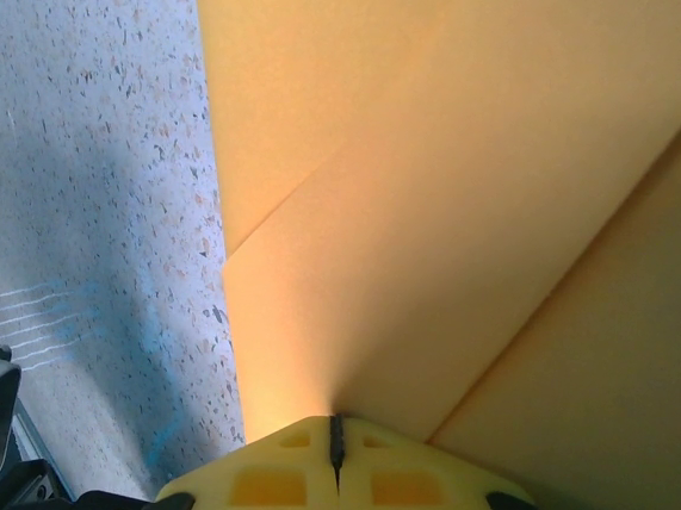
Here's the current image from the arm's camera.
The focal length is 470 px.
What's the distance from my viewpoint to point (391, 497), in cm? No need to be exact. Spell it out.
seven centimetres
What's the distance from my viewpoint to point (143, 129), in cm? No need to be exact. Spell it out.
thirteen centimetres
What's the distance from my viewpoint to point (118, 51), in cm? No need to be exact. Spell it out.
thirteen centimetres
